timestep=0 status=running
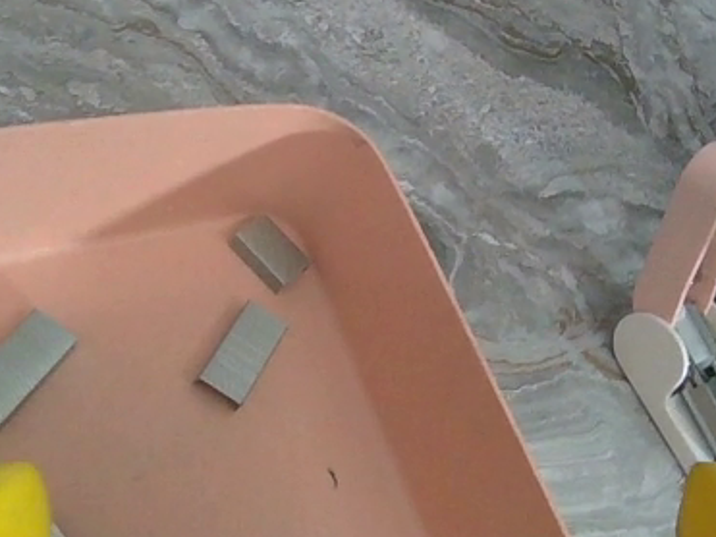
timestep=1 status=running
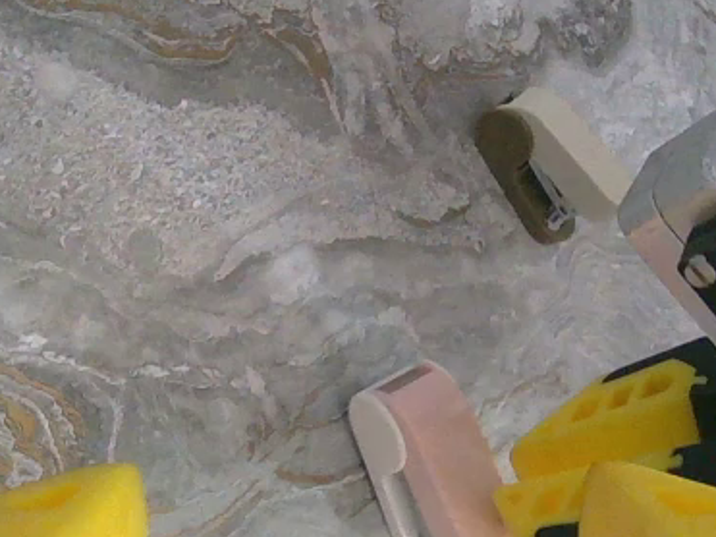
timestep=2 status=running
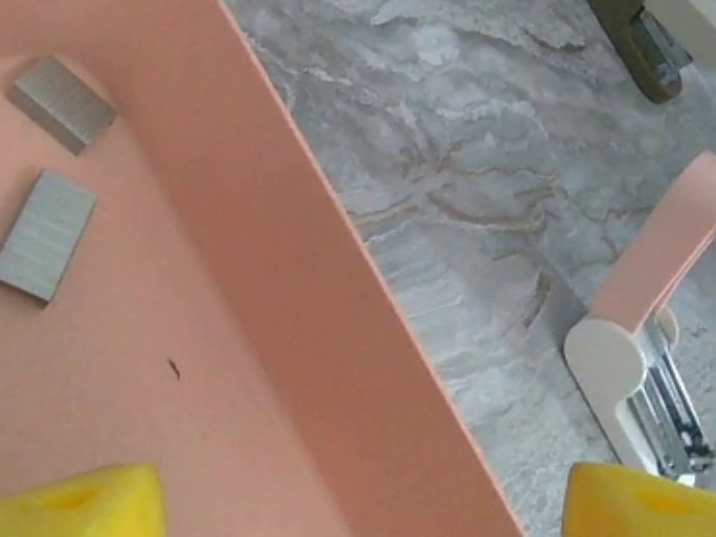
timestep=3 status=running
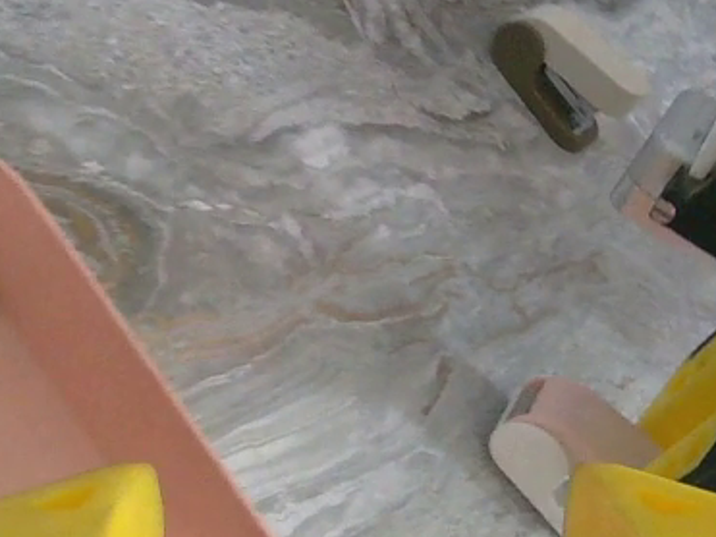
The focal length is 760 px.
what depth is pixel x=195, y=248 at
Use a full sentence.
The camera is separated from pixel x=195, y=248 by 23.0 cm.
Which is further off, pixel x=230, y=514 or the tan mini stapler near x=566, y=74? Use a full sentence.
Of pixel x=230, y=514 and the tan mini stapler near x=566, y=74, the one sitting further away is the tan mini stapler near x=566, y=74.
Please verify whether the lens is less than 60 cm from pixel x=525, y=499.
Yes.
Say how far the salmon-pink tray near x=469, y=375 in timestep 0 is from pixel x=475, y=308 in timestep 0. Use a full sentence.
Pixel x=475, y=308 in timestep 0 lies at a distance from the salmon-pink tray near x=469, y=375 in timestep 0 of about 6.4 cm.
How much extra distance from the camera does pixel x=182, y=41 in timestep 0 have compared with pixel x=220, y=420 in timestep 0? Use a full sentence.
Behind pixel x=220, y=420 in timestep 0, at a greater camera distance, sits pixel x=182, y=41 in timestep 0, by 5.2 cm.
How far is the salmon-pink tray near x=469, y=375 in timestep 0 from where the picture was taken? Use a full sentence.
Judging by eye, the salmon-pink tray near x=469, y=375 in timestep 0 is 17.8 cm from the camera.
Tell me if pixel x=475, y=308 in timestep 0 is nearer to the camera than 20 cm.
No.
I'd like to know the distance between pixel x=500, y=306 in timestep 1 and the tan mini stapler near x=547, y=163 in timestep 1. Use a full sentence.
Measured point to point, pixel x=500, y=306 in timestep 1 and the tan mini stapler near x=547, y=163 in timestep 1 are 6.0 cm apart.
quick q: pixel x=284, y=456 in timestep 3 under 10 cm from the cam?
No.
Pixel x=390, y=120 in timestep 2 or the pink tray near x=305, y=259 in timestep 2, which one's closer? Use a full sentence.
Of the two, the pink tray near x=305, y=259 in timestep 2 and pixel x=390, y=120 in timestep 2, the one nearest the camera is the pink tray near x=305, y=259 in timestep 2.
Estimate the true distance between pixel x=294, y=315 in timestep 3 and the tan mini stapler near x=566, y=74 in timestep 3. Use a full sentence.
The distance of pixel x=294, y=315 in timestep 3 from the tan mini stapler near x=566, y=74 in timestep 3 is about 17.0 cm.
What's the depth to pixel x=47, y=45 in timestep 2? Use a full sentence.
The z-distance from the camera to pixel x=47, y=45 in timestep 2 is 16.2 cm.
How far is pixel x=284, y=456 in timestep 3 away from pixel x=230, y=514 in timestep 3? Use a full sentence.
Pixel x=284, y=456 in timestep 3 and pixel x=230, y=514 in timestep 3 sit about 5.3 cm from each other.
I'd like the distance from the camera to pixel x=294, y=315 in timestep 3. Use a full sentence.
The camera sees pixel x=294, y=315 in timestep 3 at a depth of 23.9 cm.
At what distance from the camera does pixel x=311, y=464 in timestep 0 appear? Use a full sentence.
Relative to the camera, pixel x=311, y=464 in timestep 0 sits at a depth of 19.3 cm.
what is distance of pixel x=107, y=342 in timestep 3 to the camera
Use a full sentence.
Looking through the camera, pixel x=107, y=342 in timestep 3 is about 16.8 cm away.
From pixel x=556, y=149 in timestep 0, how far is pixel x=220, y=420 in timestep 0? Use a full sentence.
The estimated distance from pixel x=220, y=420 in timestep 0 to pixel x=556, y=149 in timestep 0 is 17.1 cm.
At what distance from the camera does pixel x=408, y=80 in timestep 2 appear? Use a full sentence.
The picture puts pixel x=408, y=80 in timestep 2 at a depth of 24.1 cm.
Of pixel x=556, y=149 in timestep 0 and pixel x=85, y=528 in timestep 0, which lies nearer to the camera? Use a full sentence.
Comparing pixel x=556, y=149 in timestep 0 with pixel x=85, y=528 in timestep 0, the nearer to the camera is pixel x=85, y=528 in timestep 0.
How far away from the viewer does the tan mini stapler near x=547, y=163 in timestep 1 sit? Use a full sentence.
Looking through the camera, the tan mini stapler near x=547, y=163 in timestep 1 is about 30.3 cm away.
